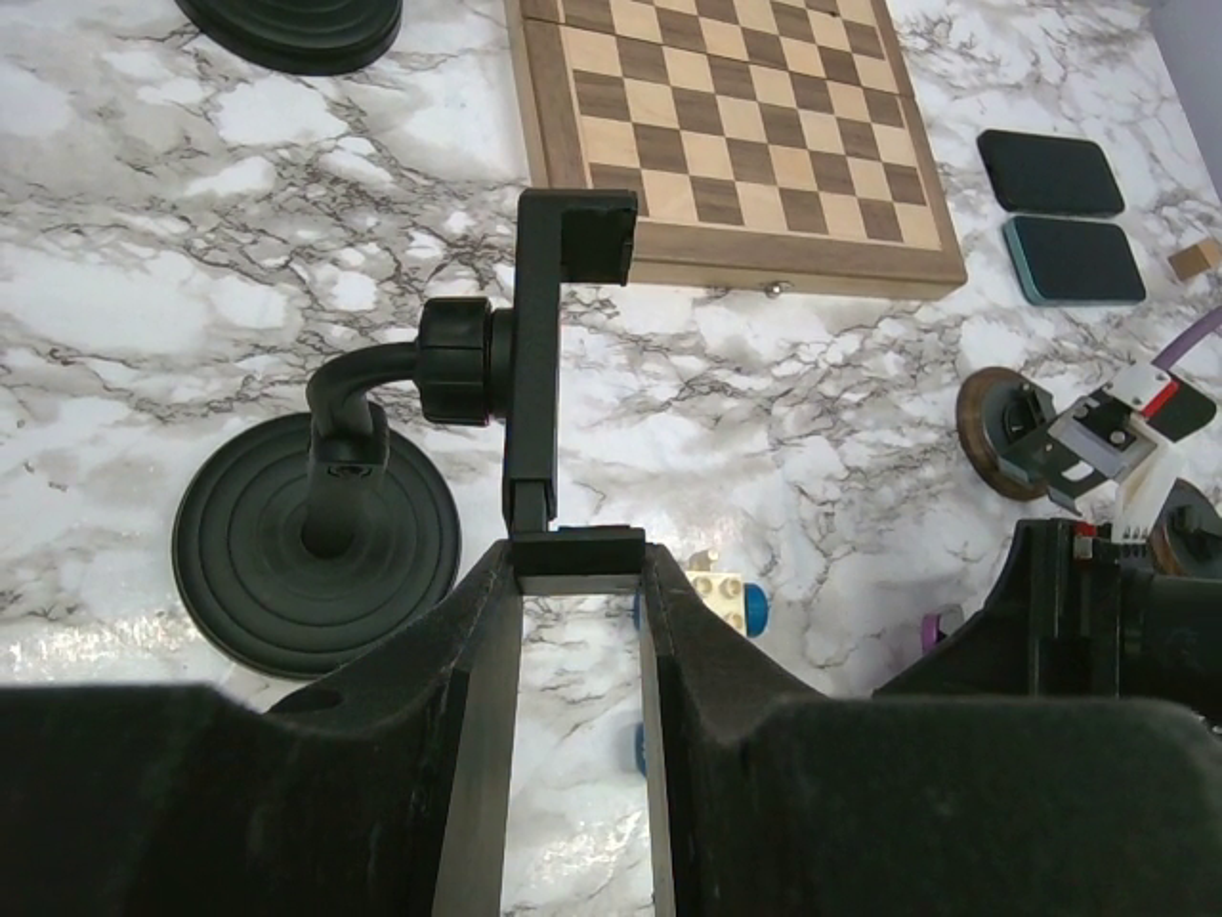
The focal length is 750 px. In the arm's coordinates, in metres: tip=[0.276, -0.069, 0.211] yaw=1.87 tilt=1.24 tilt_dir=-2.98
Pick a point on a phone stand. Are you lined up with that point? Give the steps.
Phone stand: pixel (526, 362)
Going straight down, the gripper lands at: (584, 561)
Error right in the image ≈ -0.018 m
Error up in the image ≈ 0.033 m
Image right, in the arm's axes = (cos(yaw), sin(yaw)) = (cos(1.87), sin(1.87)) = (-0.295, 0.956)
Image up, in the arm's axes = (-sin(yaw), cos(yaw)) = (-0.956, -0.295)
Move = error right × image right + error up × image up = -0.018 × (-0.295, 0.956) + 0.033 × (-0.956, -0.295) = (-0.026, -0.027) m
Target = tip + move = (0.276, -0.069) + (-0.026, -0.027) = (0.250, -0.096) m
Length of the move = √((-0.026)² + (-0.027)²) = 0.037 m
Lined up (within 0.02 m)? 0.037 ≥ 0.02, so no
